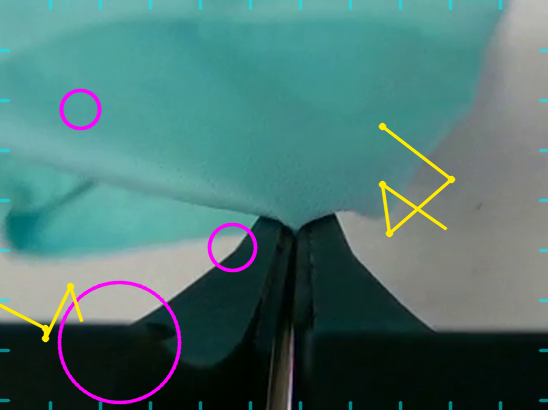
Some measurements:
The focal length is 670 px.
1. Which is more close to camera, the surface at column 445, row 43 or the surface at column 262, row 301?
The surface at column 262, row 301, by the look of it.
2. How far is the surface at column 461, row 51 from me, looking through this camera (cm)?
Close to 23.9 centimeters.
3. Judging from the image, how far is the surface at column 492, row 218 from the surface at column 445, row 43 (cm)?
Roughly 7.3 centimeters in a straight line.
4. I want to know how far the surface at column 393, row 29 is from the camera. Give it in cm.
That's 23.9 centimeters.
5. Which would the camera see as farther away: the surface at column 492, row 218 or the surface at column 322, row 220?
The surface at column 492, row 218 is the more distant one.
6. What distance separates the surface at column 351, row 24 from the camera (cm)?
Approximately 24.0 centimeters.
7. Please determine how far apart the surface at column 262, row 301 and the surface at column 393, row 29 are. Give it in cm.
About 17.4 centimeters apart.
